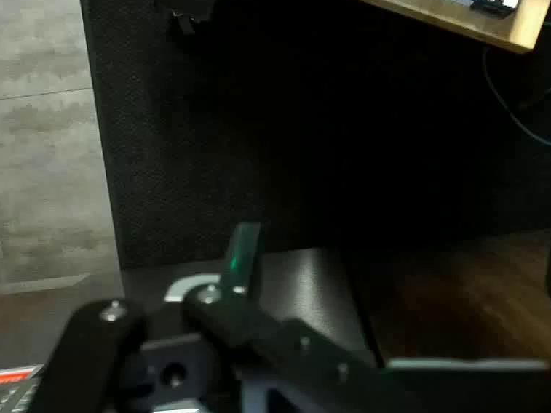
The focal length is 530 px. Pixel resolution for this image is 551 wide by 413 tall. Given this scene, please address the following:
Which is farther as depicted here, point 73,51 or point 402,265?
point 73,51

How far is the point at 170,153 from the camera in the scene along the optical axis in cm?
128.5

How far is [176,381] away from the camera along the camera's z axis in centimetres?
11.7

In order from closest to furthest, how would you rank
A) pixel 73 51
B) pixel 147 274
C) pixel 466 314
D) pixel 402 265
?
pixel 466 314, pixel 402 265, pixel 147 274, pixel 73 51

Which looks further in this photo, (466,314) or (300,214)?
(300,214)

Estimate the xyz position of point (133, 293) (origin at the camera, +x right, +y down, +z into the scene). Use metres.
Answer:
(-0.266, 0.163, 1.029)

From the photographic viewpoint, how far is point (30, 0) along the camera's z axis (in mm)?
1252

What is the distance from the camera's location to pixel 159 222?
1303mm

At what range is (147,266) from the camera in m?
1.318

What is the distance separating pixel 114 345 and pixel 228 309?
23mm

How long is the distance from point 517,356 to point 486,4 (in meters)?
0.383

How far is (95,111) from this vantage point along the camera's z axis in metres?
1.285

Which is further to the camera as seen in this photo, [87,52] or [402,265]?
[87,52]

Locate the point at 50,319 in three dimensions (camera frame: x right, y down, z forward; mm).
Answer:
(-363, 183, 893)

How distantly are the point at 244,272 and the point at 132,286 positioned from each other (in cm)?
100.6

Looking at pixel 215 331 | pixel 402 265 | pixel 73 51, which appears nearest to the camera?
pixel 215 331

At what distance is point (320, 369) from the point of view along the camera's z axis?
0.281ft

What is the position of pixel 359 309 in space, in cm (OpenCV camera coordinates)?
(12.6, 15.5, 80.4)

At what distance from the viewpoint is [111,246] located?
1.308 m

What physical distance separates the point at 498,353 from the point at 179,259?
862mm

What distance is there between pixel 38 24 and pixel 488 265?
1.119 metres

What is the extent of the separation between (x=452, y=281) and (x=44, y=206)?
94.6 centimetres

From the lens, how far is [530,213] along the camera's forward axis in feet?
4.173
